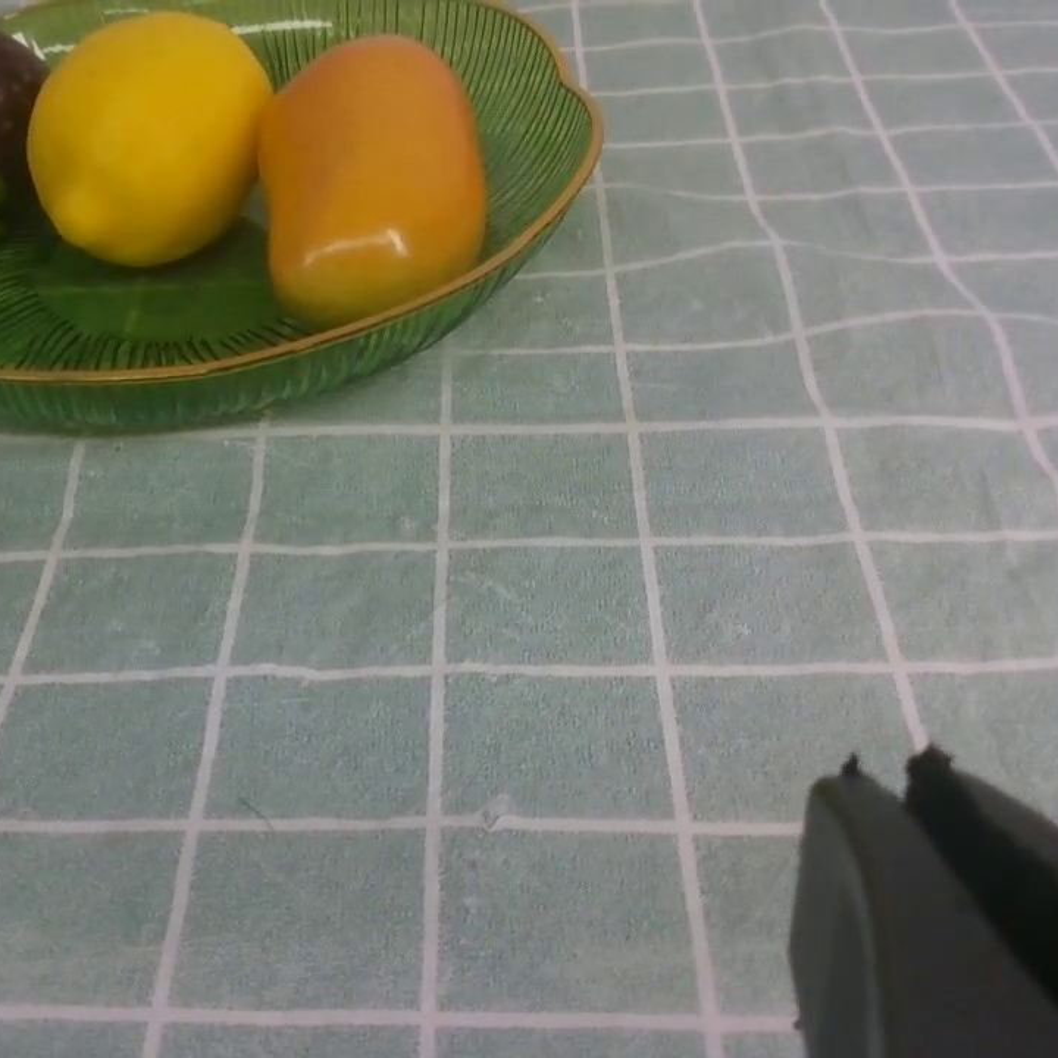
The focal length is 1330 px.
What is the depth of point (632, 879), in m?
0.249
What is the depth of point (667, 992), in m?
0.232
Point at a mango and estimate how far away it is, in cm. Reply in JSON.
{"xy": [373, 181], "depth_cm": 33.9}
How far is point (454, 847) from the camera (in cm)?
25.7
